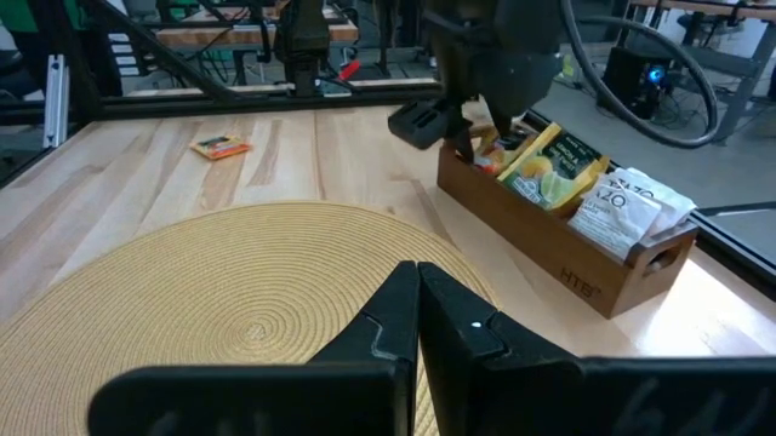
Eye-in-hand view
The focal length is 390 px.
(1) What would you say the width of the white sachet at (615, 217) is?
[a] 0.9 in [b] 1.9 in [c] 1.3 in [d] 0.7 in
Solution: b
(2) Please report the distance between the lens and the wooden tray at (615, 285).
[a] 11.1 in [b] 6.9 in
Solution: a
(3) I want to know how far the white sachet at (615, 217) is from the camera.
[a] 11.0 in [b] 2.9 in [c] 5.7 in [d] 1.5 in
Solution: a
